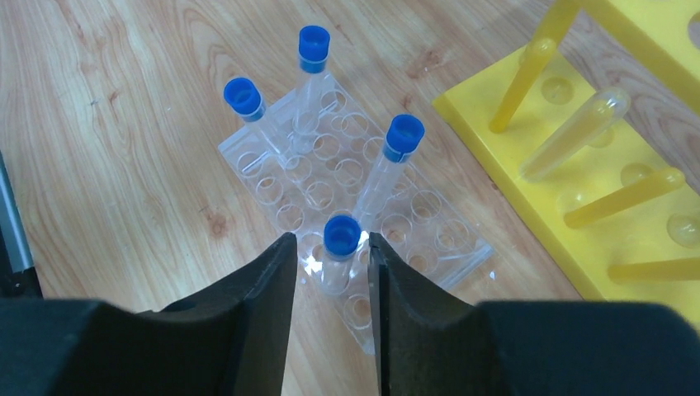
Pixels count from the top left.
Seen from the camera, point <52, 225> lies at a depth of 0.229 m.
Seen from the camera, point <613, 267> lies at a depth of 0.171 m.
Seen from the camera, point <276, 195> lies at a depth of 0.217 m.
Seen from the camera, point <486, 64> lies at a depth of 0.227 m.
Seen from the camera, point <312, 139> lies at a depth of 0.216 m.
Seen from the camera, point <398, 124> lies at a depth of 0.130 m.
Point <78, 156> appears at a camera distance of 0.242 m.
